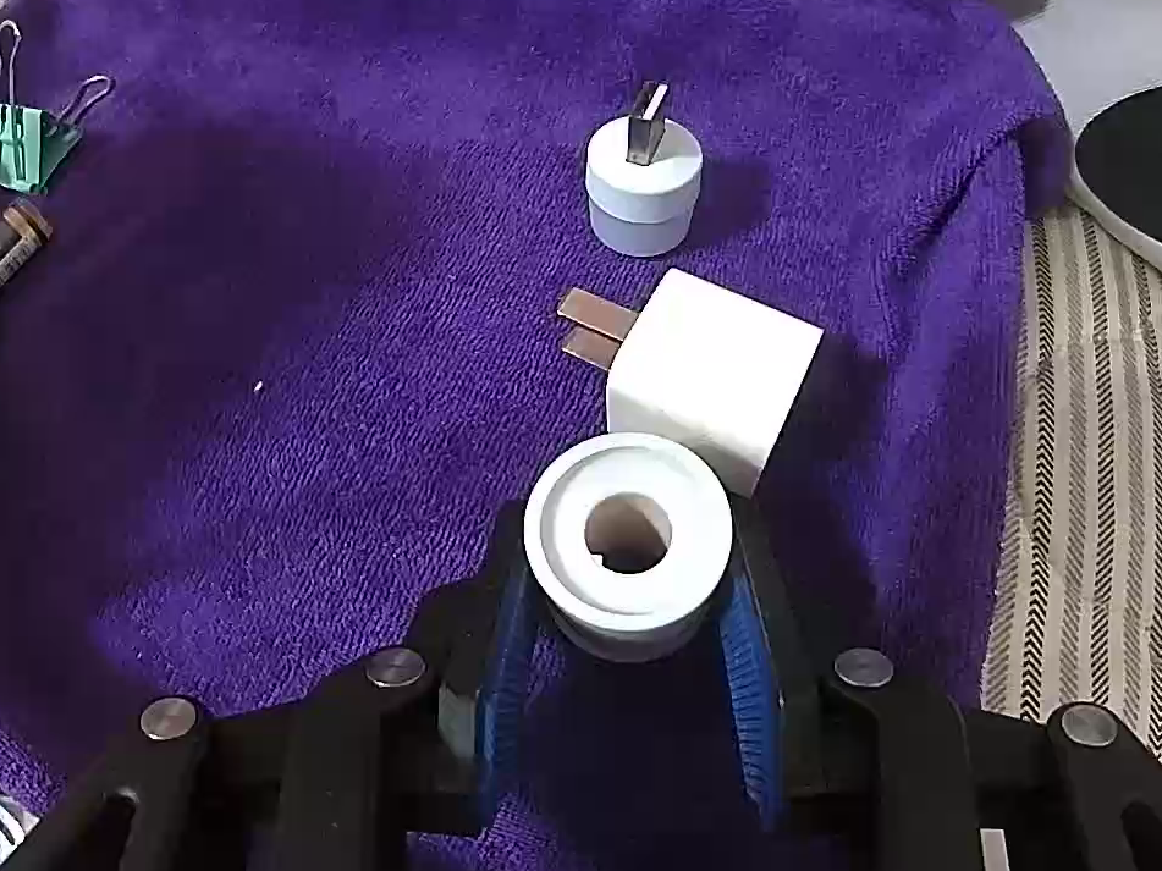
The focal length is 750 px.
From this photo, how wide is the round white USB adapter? Roughly 0.02 m.
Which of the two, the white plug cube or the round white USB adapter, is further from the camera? The round white USB adapter is the farther one.
